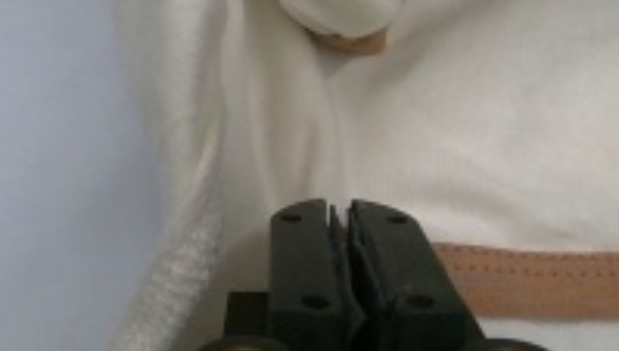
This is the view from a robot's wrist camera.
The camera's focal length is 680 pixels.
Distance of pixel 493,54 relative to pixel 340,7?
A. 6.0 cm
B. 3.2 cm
B
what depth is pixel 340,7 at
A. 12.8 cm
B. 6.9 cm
A
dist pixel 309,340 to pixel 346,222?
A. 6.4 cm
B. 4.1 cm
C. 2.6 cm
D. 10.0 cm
B
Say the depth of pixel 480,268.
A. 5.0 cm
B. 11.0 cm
B
